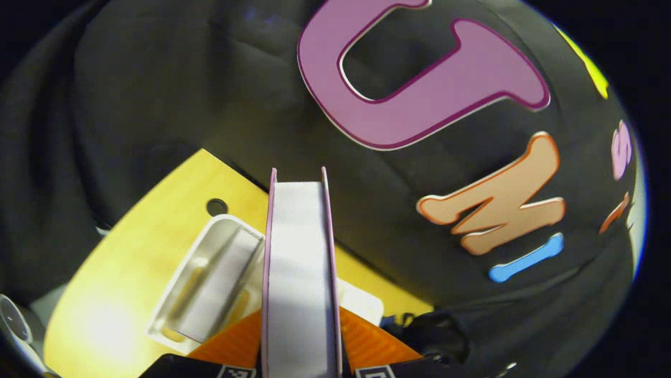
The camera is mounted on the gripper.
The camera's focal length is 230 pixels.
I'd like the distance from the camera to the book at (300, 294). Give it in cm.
9.7

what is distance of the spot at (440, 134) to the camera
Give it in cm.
34.9

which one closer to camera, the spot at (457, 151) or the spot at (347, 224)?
spot at (457, 151)

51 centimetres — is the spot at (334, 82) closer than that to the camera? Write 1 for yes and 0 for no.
1

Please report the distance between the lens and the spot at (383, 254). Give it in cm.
62.5

